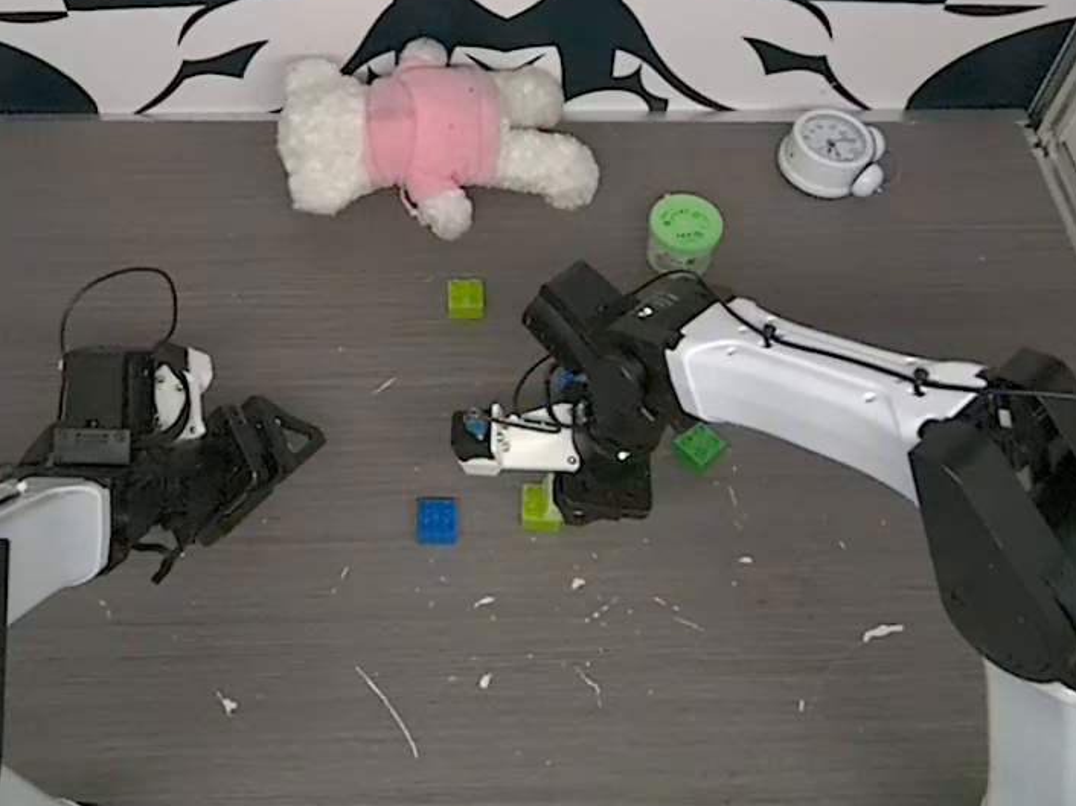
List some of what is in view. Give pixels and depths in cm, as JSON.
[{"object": "white alarm clock", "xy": [823, 151], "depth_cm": 115.9}, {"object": "white plush teddy pink shirt", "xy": [435, 133], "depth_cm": 109.6}]
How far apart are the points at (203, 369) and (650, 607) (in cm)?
39.6
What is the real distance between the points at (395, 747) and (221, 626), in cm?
16.3
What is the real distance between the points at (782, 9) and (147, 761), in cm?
89.3
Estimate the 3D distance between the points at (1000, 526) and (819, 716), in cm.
41.3
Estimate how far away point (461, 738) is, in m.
0.838
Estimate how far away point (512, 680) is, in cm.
86.6
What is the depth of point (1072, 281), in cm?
112.2
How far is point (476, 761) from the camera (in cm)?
83.0
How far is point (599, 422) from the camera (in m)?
0.797
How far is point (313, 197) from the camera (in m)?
1.106
